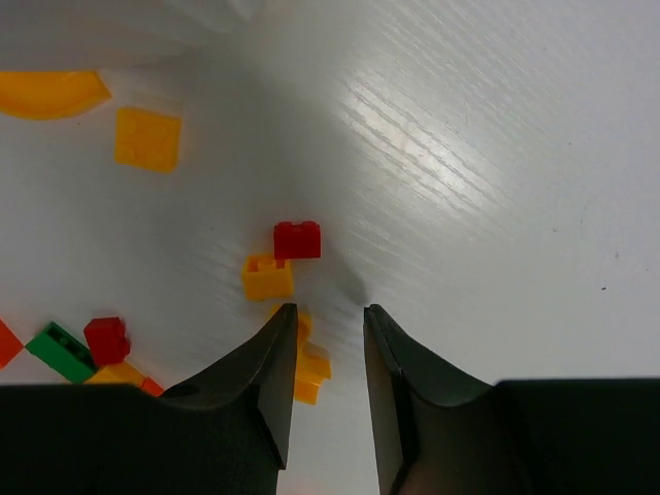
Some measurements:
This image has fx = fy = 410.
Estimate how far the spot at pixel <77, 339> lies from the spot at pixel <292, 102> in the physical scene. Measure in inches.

4.7 in.

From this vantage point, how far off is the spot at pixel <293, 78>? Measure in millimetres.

124 mm.

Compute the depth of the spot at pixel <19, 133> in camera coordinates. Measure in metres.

0.123 m.

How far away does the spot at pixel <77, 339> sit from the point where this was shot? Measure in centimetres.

15.2 cm.

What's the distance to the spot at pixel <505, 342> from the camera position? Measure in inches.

6.7 in.

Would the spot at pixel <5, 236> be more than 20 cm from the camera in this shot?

No.

